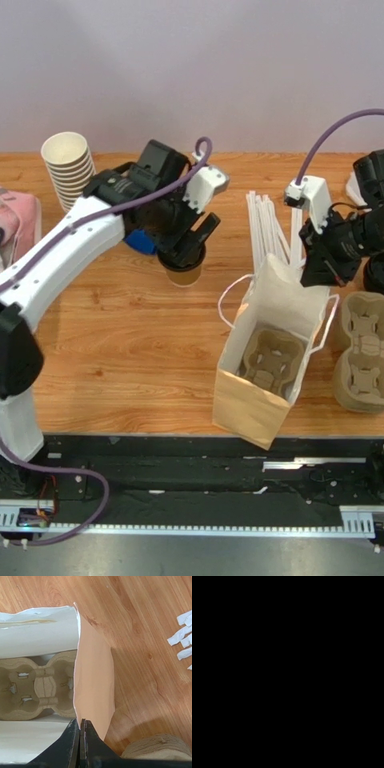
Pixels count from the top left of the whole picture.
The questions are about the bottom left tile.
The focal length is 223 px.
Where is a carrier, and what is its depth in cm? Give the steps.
Position in the image: (30, 687)
Opposite edges: (30, 659), (33, 718)
Size in pixels = √((33 - 30)² + (718 - 659)²) = 59 px
Physical size ≈ 10.3 cm
Distance from the camera = focal length · physical size / size in pixels = 223 · 10.3 / 59 = 38.9 cm
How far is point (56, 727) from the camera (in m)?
0.385
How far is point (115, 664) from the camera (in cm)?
38.0
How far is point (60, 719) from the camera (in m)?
0.403
